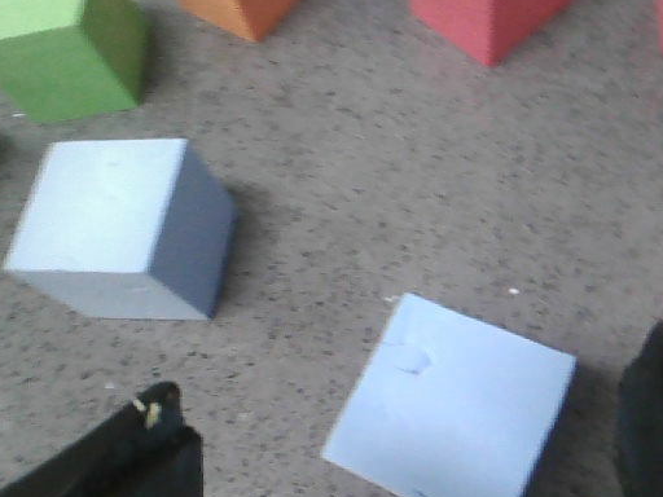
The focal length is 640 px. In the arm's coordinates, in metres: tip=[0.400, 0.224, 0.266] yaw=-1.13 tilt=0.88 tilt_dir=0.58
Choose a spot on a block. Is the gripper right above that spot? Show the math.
Block: at (449, 413)
Spot straight below the gripper: (453, 492)
Gap right in the image ≈ 0.000 m
Gap up in the image ≈ 0.022 m
Image right, in the arm's axes = (cos(yaw), sin(yaw)) = (cos(-1.13), sin(-1.13)) = (0.427, -0.904)
Image up, in the arm's axes = (-sin(yaw), cos(yaw)) = (0.904, 0.427)
Move = gap right × image right + gap up × image up = 0.000 × (0.427, -0.904) + 0.022 × (0.904, 0.427) = (0.020, 0.009) m
New position = tip + move = (0.400, 0.224) + (0.020, 0.009) = (0.420, 0.233) m
Length of the move = √(0.020² + 0.009²) = 0.022 m
Lined up (within 0.02 m)? 0.022 ≥ 0.02, so no
